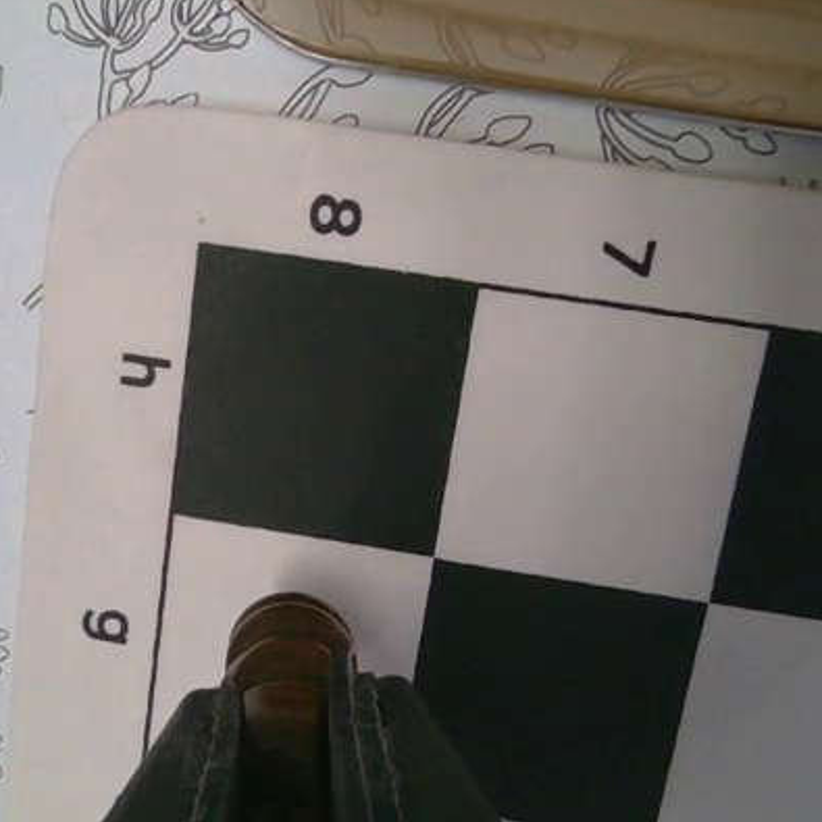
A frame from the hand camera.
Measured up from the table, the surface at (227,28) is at 0.0 centimetres.
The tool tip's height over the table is 3.4 centimetres.
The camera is 12.2 centimetres above the table.
